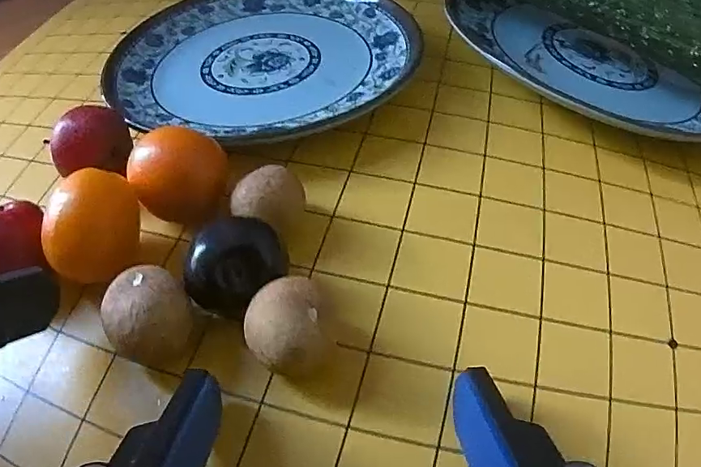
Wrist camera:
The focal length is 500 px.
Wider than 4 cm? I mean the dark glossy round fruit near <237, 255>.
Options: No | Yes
No
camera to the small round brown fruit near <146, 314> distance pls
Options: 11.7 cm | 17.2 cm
11.7 cm
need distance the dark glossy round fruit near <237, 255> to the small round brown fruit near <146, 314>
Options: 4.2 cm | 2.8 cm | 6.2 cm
2.8 cm
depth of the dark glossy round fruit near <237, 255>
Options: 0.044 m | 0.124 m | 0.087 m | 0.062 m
0.124 m
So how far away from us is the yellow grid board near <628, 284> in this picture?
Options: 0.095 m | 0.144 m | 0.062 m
0.144 m
